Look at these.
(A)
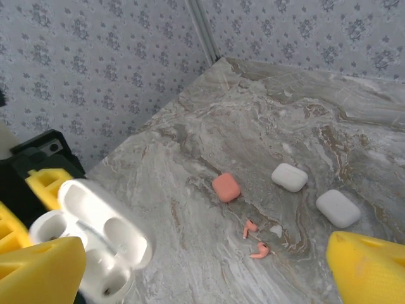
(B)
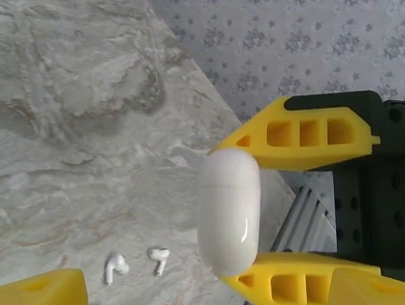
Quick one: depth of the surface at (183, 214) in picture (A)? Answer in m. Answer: It's 0.494 m away.
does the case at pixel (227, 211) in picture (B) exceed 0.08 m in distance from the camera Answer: yes
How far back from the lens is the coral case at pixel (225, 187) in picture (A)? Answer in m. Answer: The camera is 0.475 m from the coral case at pixel (225, 187) in picture (A).
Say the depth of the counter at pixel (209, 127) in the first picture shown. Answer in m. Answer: Close to 0.645 m.
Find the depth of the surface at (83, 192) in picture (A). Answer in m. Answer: It's 0.124 m away.
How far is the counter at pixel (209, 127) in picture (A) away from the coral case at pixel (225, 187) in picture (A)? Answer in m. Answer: It comes to 0.218 m.
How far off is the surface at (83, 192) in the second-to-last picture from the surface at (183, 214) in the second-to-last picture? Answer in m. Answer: I get 0.385 m.
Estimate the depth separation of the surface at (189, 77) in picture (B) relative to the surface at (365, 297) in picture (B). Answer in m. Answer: Roughly 0.603 m.
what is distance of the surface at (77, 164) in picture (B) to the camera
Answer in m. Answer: Somewhere near 0.417 m.
